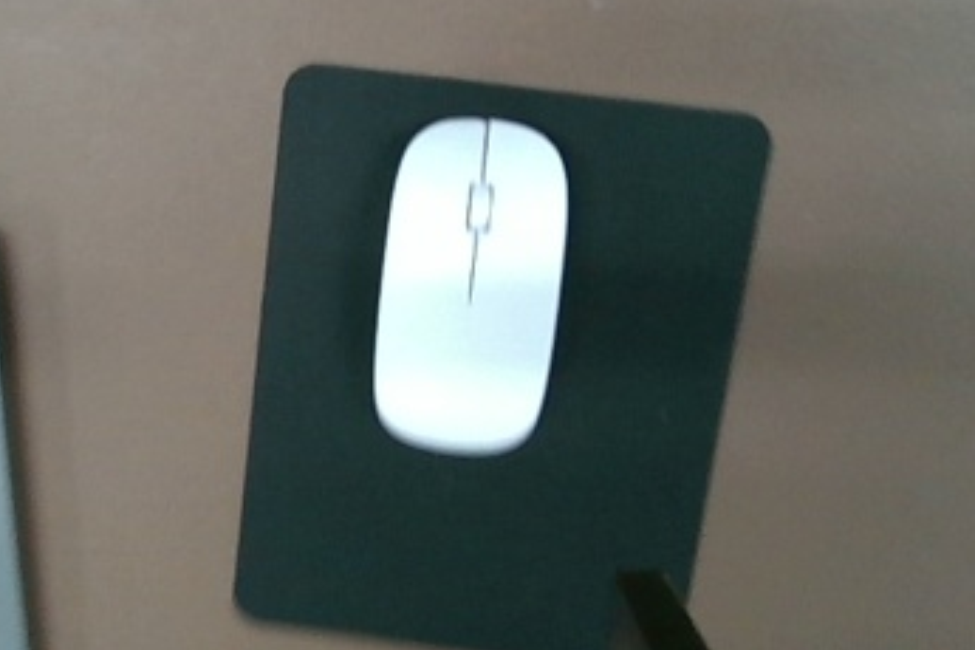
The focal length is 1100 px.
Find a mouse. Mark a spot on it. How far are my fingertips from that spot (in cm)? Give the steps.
Where the fingertips would meet: at (285, 627), depth ≈ 16.4 cm
Mouse: at (473, 250), depth ≈ 35.4 cm
Ahead = object depth - fingertip depth = 35.4 - 16.4 = 19.0 cm
Right of the fingertips ≈ 4.9 cm
Down from the fingertips ≈ -5.0 cm
Distance = √(ahead² + right² + down²) = √(19.0² + 4.9² + (-5.0)²) = 20.2 cm
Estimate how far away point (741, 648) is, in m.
0.397
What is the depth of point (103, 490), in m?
0.403
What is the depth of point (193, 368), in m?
0.392
